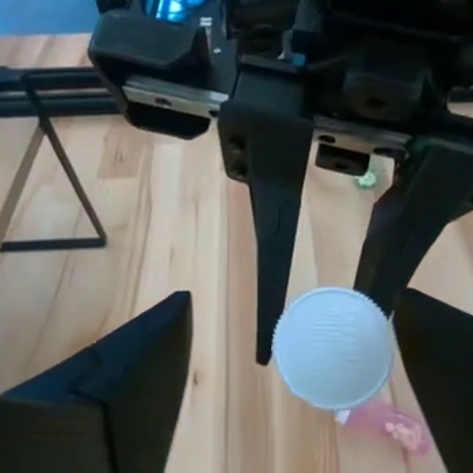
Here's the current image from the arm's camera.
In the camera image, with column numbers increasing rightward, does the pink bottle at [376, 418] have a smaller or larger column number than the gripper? larger
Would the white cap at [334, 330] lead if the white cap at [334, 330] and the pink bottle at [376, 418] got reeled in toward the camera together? yes
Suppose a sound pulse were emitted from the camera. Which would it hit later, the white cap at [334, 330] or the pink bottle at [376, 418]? the pink bottle
